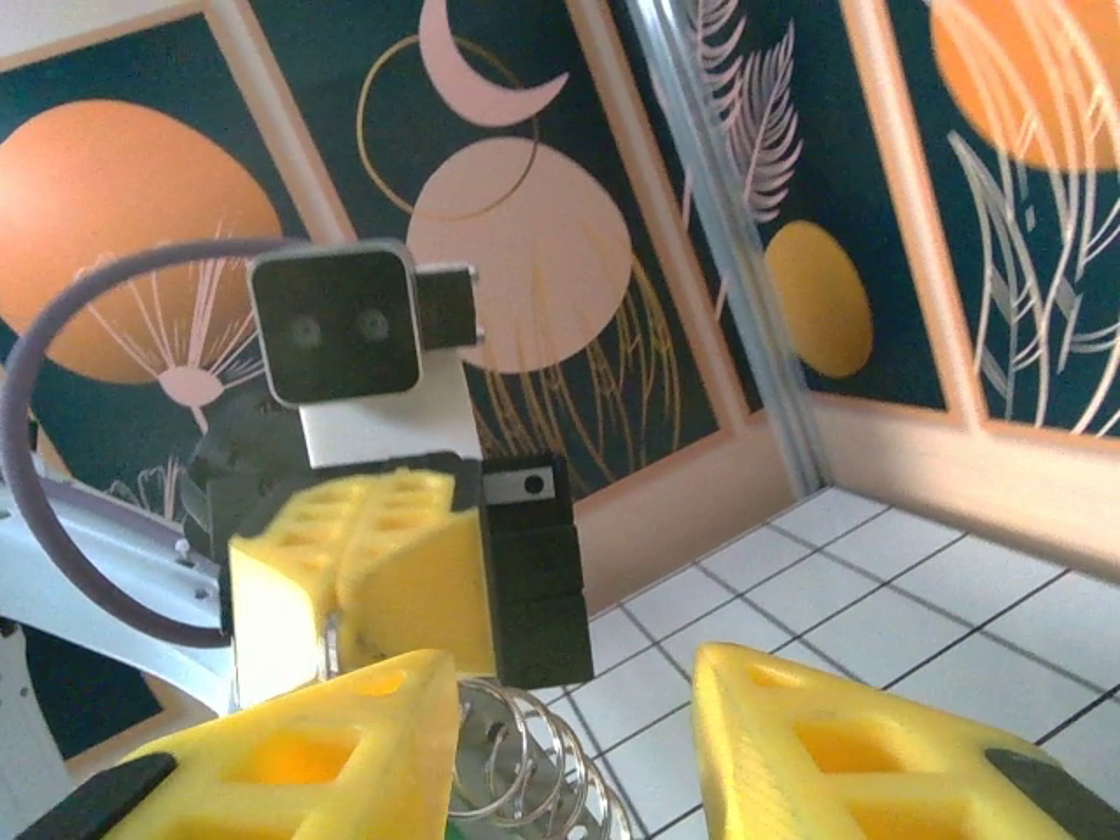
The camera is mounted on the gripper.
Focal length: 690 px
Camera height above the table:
39.9cm
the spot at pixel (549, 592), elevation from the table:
31.0cm
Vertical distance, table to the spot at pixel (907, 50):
42.6cm
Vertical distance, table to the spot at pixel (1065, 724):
0.0cm
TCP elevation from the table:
34.5cm
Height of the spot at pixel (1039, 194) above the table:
29.9cm
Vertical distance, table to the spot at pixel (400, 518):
35.9cm
